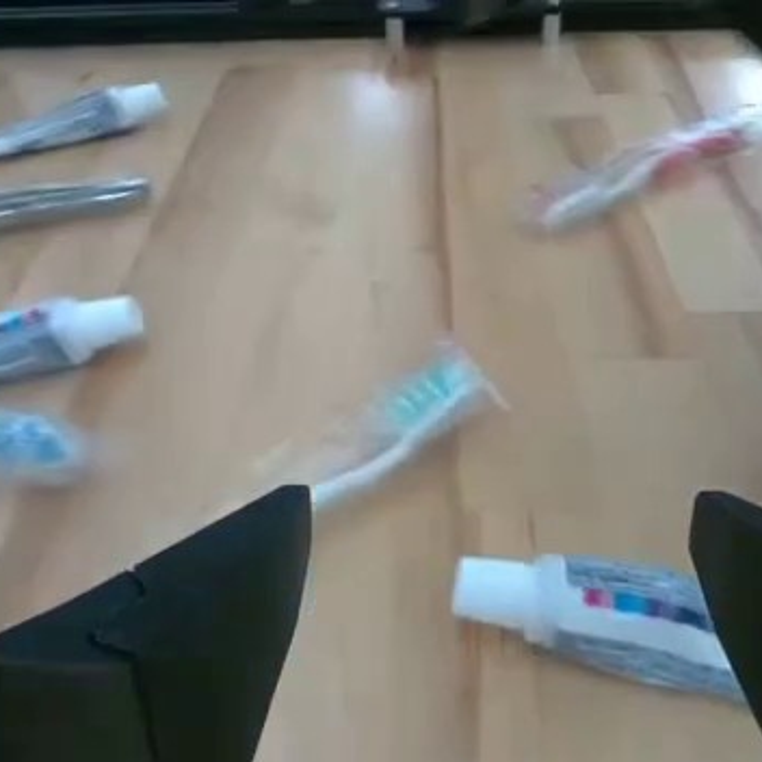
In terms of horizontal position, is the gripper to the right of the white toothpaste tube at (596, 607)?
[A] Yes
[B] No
B
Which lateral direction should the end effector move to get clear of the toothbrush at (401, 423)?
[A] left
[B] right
B
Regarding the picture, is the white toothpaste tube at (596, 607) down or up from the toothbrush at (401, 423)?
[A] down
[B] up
A
